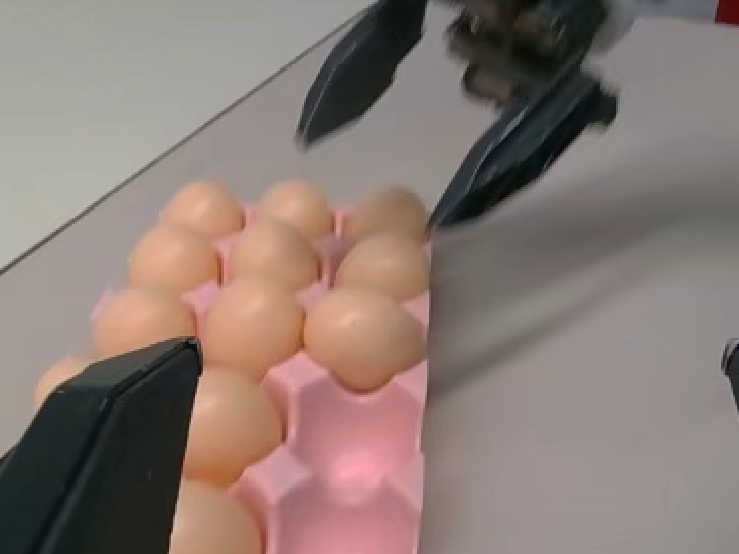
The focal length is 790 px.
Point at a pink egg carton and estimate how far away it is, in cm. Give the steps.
Pixel: (337, 494)
Endpoints: (232, 486), (421, 498)
Size in the image = √((421 - 232)² + (498 - 486)²) = 189 px
Actual size ≈ 5.9 cm
Distance = focal length × actual size / size in the image = 790 × 5.9 / 189 = 24.7 cm
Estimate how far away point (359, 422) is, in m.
0.284
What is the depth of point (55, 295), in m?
0.372
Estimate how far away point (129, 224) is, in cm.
42.2
